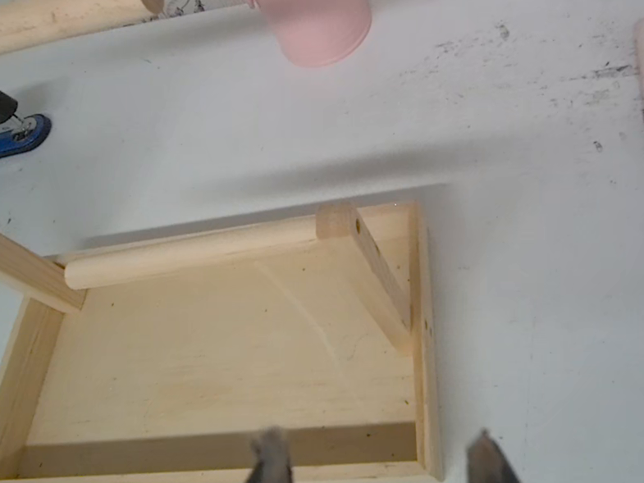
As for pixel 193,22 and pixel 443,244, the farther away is pixel 193,22.
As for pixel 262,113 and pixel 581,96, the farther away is pixel 262,113.
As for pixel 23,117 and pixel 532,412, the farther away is pixel 23,117.
